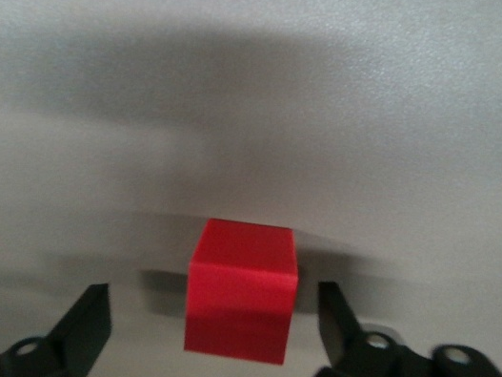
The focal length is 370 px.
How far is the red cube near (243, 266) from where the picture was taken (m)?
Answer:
Depth: 0.118 m.
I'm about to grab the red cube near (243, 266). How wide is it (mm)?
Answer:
That'd be about 34 mm.
